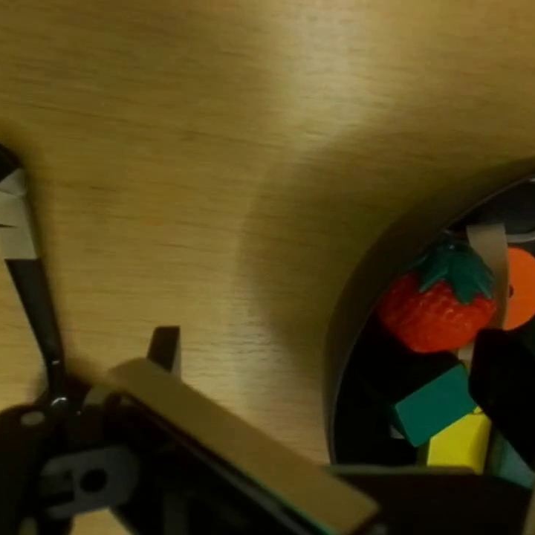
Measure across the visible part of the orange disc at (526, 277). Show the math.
True span: about 3.1 cm
Edges: (524, 323), (528, 252)
Apparent span = sqrt((528 - 524)^2 + (323 - 252)^2) = 71 px
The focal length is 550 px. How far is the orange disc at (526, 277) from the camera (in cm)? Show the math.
Depth = focal length * true span / apparent span = 550 * 3.1 / 71 = 24.0 cm
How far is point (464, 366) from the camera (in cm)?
21.9
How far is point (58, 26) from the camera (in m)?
0.187
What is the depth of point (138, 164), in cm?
20.7
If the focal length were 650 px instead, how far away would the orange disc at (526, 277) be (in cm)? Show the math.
Depth = focal length * true span / apparent span = 650 * 3.1 / 71 = 28.4 cm
